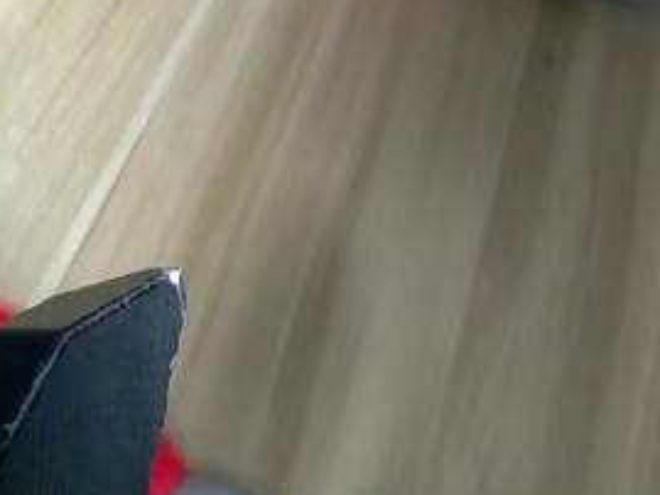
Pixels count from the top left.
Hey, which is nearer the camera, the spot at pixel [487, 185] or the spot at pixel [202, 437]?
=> The spot at pixel [202, 437].
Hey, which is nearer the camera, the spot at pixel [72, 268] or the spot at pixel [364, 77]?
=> The spot at pixel [72, 268].
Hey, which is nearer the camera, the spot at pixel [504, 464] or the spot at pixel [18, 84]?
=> The spot at pixel [504, 464].
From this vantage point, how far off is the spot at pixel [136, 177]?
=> Around 20.8 cm.
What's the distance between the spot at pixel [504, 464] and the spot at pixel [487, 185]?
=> Around 6.6 cm.
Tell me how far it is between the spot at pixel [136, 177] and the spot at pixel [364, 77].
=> Around 6.0 cm.
